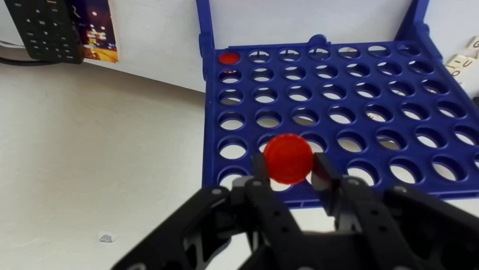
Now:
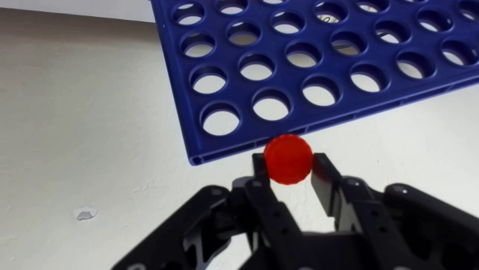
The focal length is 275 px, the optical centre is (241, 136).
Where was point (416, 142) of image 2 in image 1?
hidden
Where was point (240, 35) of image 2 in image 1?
[266, 118]
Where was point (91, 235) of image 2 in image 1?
[106, 258]
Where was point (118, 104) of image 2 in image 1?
[160, 151]
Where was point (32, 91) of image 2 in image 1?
[100, 128]
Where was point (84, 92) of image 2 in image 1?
[137, 136]
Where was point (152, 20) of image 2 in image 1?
[205, 91]
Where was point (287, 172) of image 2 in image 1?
moved
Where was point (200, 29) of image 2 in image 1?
[236, 108]
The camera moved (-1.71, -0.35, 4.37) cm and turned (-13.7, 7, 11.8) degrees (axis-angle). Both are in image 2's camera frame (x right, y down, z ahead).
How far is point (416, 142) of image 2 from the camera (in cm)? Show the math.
Match in image 1: hidden, so can't triangulate
Depth: about 54.8 cm
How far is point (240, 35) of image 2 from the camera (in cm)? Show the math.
Match in image 1: (266, 118)
Lens distortion: small
Without the rotation = (266, 118) rotated by (13.7, -7, -11.8) degrees = (221, 49)
Parallax in x = 221 - 240 = -19 px
Pixels from centre = 221 - 241 = -20 px
Depth = (focal length * move right - pixels from centre * move ahead) / parallax = (275 * (-1.71) - (-20) * 4.37) / (-19) = (-470.25 - (-87.4)) / (-19) = -382.85 / (-19) = 20.2 cm
